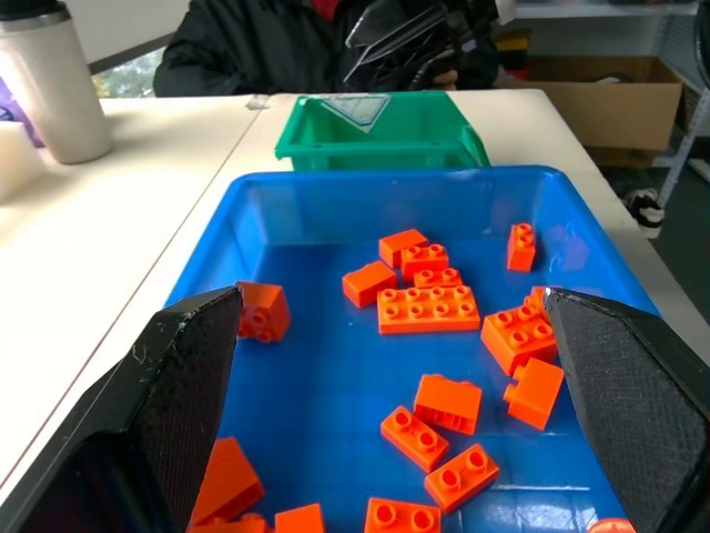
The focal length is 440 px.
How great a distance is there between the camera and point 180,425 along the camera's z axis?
0.066 m

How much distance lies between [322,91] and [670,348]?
84.7 cm

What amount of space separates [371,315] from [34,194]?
40.4 cm

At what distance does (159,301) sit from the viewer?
0.306m

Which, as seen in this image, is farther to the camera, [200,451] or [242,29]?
[242,29]

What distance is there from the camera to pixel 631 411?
0.068 metres

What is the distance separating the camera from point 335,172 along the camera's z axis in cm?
31.9

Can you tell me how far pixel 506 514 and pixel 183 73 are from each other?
2.909 feet

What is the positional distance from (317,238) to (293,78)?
598mm

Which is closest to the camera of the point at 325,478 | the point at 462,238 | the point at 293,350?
the point at 325,478

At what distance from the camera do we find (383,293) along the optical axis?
27.5cm

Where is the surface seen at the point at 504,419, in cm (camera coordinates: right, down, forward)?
(7.4, 7.4, 21.8)

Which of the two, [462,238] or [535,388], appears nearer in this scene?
[535,388]

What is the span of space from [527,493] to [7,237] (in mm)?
459

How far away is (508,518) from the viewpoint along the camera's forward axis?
0.605 feet

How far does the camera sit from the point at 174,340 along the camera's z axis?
67 millimetres

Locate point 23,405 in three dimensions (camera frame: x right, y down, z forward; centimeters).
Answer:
(-18.9, 7.7, 24.6)

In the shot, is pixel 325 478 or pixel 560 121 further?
pixel 560 121

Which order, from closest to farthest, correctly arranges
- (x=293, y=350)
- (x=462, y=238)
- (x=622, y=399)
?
1. (x=622, y=399)
2. (x=293, y=350)
3. (x=462, y=238)

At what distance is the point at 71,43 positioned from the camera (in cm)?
46.6

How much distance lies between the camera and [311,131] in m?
0.424

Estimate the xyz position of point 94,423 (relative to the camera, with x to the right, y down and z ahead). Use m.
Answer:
(-0.033, 0.020, 0.055)

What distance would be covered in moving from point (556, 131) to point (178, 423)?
1.821ft
